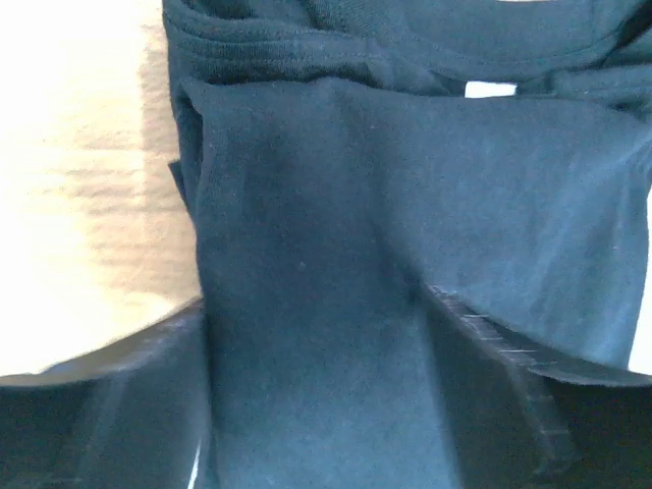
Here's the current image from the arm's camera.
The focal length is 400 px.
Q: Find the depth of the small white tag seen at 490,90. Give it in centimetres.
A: 16 centimetres
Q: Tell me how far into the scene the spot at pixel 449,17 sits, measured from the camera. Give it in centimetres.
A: 14 centimetres
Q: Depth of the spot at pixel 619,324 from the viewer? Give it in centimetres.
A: 20 centimetres
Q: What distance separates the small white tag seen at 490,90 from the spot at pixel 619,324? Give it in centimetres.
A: 14 centimetres
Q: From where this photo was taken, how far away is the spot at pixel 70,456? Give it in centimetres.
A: 6 centimetres
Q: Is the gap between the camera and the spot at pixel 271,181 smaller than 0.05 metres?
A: no
